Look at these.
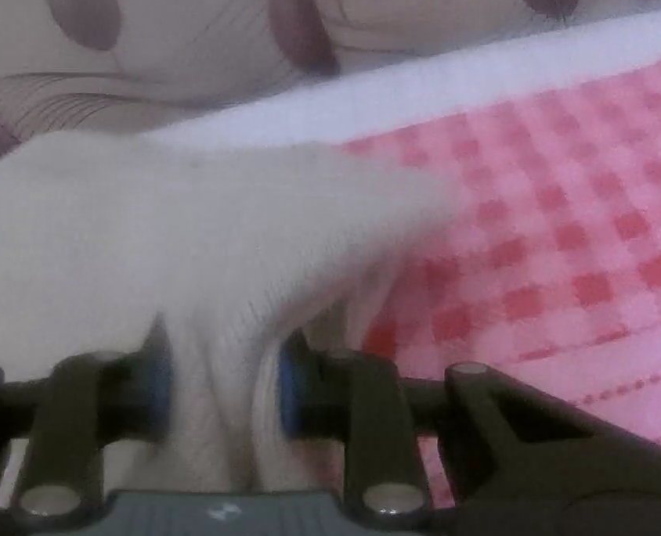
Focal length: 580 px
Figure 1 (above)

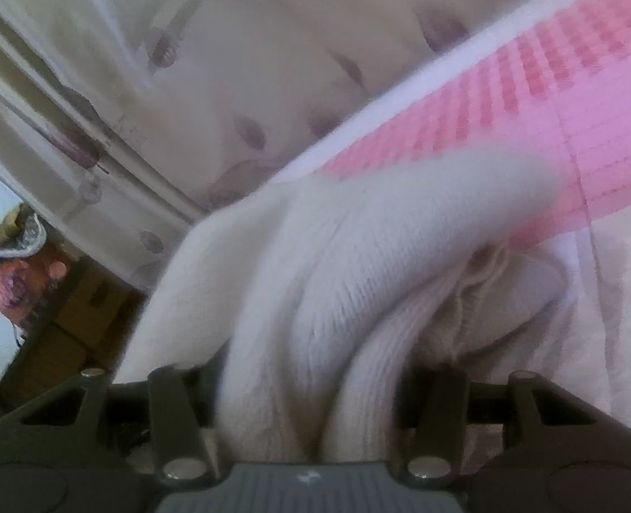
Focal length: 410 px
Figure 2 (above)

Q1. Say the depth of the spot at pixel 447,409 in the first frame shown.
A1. 3.4 in.

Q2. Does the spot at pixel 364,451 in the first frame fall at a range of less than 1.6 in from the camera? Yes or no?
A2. No.

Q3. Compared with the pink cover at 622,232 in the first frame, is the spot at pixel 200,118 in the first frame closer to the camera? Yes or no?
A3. No.

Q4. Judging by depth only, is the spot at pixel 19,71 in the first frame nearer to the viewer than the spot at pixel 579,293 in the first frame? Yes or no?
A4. No.

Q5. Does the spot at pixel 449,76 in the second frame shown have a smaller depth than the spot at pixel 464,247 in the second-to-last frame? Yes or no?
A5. No.

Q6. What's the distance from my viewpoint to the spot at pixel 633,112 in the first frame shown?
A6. 9.9 in.

